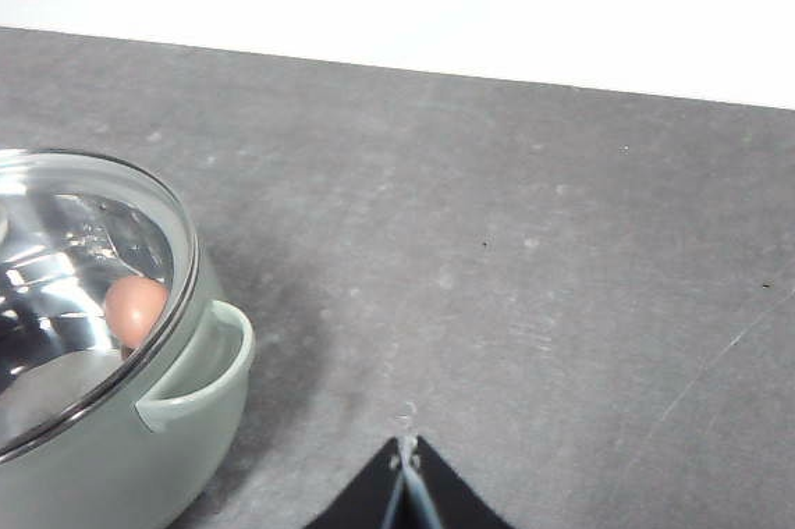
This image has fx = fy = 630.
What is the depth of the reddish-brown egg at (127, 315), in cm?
39.1
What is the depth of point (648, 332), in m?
0.472
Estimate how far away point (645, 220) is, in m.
0.555
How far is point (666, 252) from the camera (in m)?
0.527
